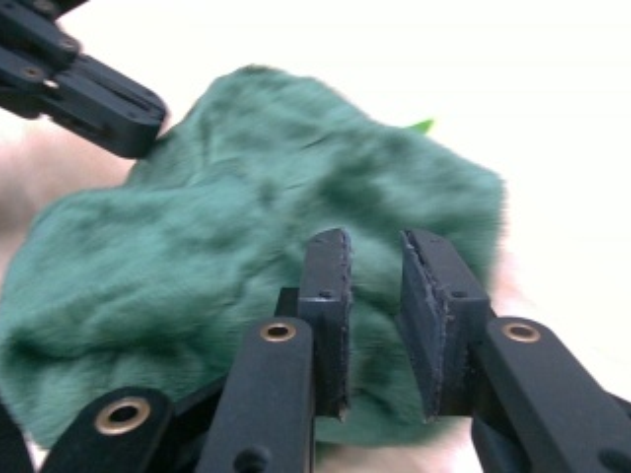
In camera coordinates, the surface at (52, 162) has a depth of 28.3 centimetres.
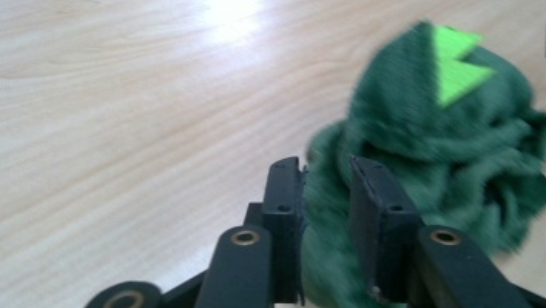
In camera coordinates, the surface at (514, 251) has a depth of 19.5 centimetres.
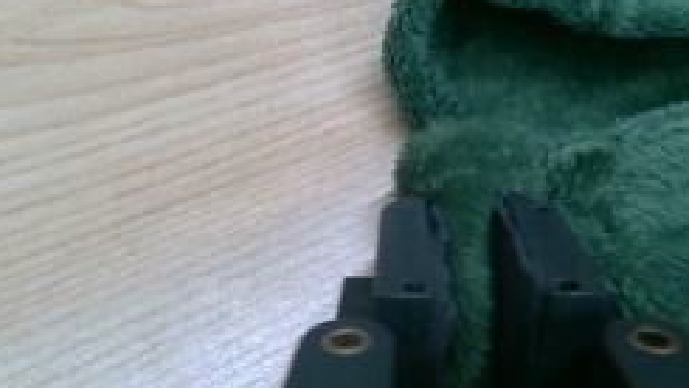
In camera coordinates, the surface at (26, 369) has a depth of 10.1 centimetres.
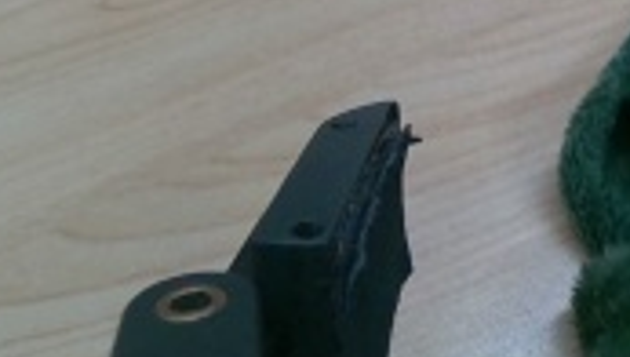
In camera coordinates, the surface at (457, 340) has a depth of 14.9 centimetres.
